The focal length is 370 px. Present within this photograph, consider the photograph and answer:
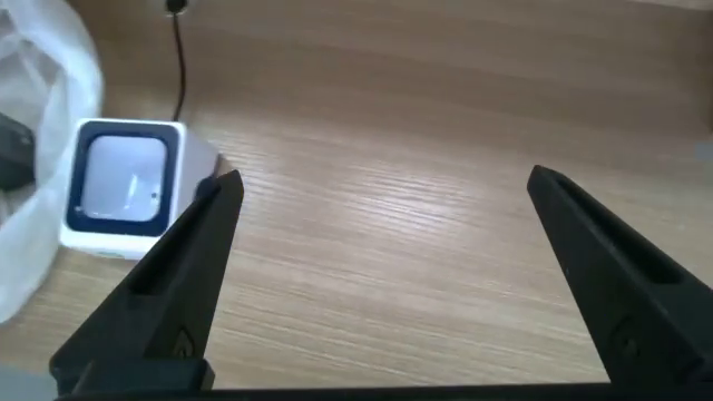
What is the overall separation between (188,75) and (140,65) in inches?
2.09

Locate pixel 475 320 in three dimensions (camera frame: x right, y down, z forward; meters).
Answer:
(0.105, 0.107, 0.316)

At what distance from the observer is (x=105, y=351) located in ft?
0.205

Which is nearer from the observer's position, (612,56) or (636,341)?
(636,341)

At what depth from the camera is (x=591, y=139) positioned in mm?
365

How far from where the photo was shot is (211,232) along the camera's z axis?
0.321 ft

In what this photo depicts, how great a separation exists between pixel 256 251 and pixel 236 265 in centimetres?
2.2

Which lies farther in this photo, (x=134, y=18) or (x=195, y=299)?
(x=134, y=18)

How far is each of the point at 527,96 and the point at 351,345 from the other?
1.000 feet

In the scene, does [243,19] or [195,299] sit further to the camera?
[243,19]

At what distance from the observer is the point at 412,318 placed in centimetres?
31.6

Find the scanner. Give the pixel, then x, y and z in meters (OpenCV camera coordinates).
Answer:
(123, 183), at (-0.183, -0.011, 0.284)

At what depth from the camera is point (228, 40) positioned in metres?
0.395

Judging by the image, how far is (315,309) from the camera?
0.317m

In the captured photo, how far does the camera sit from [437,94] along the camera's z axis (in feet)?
1.243

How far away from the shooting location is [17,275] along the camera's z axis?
0.310m

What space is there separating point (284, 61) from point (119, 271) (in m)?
0.260

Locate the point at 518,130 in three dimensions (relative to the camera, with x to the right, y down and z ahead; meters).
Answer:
(0.166, -0.068, 0.367)
